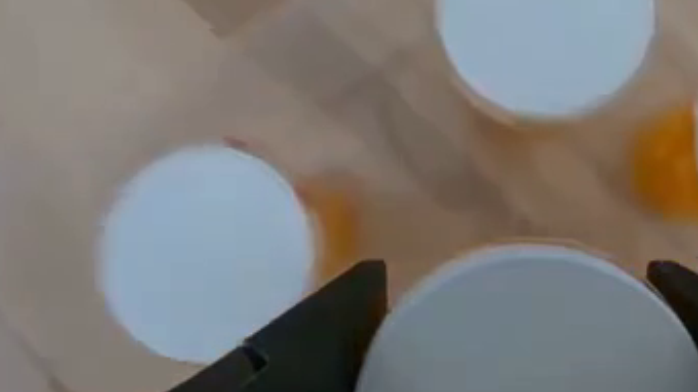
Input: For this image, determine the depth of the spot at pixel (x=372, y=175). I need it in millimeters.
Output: 215 mm or so.
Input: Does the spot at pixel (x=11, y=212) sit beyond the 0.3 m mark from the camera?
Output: no
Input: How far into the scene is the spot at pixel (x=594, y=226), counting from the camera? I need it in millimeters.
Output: I'd estimate 203 mm.
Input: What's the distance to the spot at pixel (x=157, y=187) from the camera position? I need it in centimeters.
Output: Looks like 14.6 cm.
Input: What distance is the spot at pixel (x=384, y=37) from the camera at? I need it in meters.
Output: The spot at pixel (x=384, y=37) sits about 0.215 m away.
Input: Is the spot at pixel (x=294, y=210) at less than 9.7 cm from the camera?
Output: no
